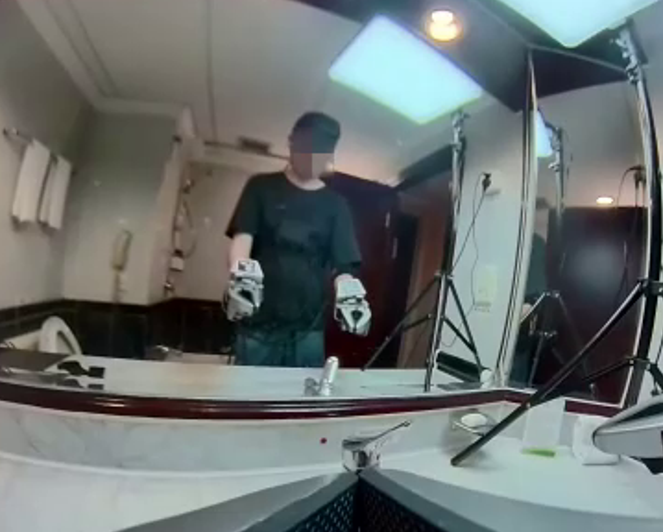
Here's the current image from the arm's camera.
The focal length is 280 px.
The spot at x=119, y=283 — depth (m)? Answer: The depth is 1.462 m.
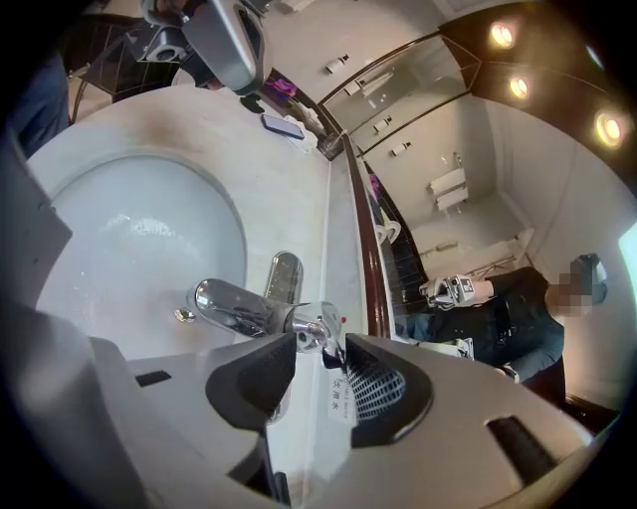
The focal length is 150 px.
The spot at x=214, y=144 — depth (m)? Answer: The depth is 0.229 m.
